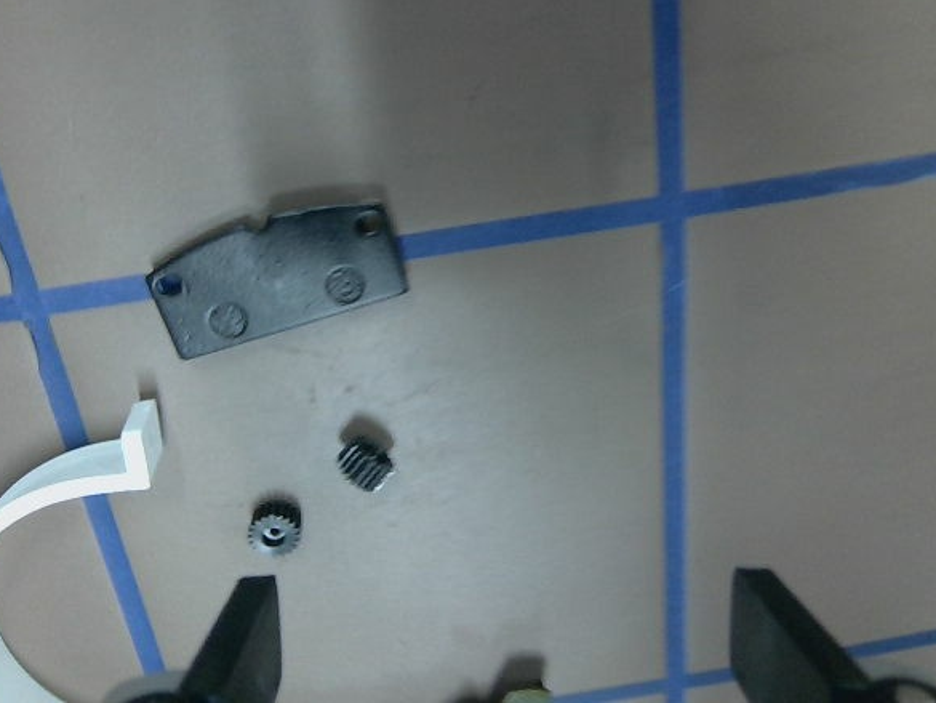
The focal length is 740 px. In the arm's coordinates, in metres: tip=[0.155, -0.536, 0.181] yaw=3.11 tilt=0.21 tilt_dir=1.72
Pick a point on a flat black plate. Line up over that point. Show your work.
Flat black plate: at (279, 279)
Spot straight below the gripper: (459, 353)
Error right in the picture ≈ -0.067 m
Error up in the picture ≈ 0.036 m
Picture right, in the arm's axes = (cos(yaw), sin(yaw)) = (cos(3.11), sin(3.11)) = (-1.000, 0.032)
Picture up, in the arm's axes = (-sin(yaw), cos(yaw)) = (-0.032, -1.000)
Move = error right × picture right + error up × picture up = -0.067 × (-1.000, 0.032) + 0.036 × (-0.032, -1.000) = (0.066, -0.038) m
New position = tip + move = (0.155, -0.536) + (0.066, -0.038) = (0.221, -0.574) m
Length of the move = √(0.066² + (-0.038)²) = 0.076 m
Already lined up (within 0.02 m)? 0.076 ≥ 0.02, so no
